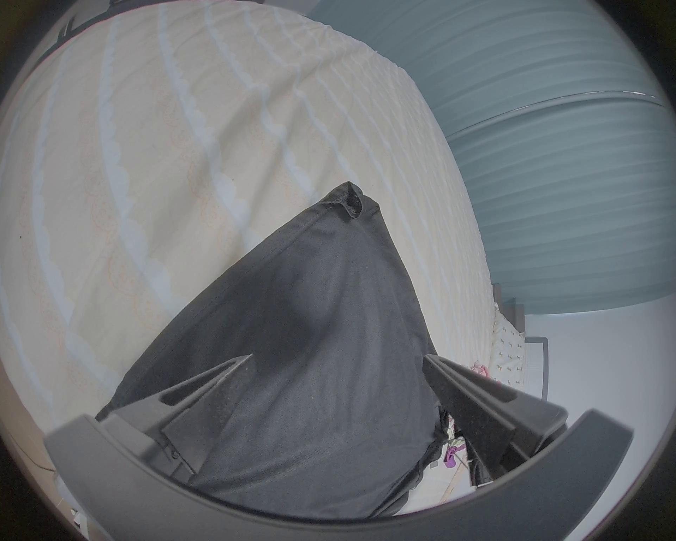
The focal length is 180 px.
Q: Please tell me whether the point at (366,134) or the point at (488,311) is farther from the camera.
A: The point at (488,311).
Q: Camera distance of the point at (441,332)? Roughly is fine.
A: About 35cm.
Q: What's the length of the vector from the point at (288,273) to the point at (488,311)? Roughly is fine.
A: About 117cm.
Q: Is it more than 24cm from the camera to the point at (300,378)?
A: No.
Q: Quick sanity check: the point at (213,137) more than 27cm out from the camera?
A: No.
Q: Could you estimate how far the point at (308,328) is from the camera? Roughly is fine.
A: About 15cm.
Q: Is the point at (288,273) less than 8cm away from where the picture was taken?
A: No.
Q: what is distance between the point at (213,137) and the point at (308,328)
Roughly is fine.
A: About 18cm.
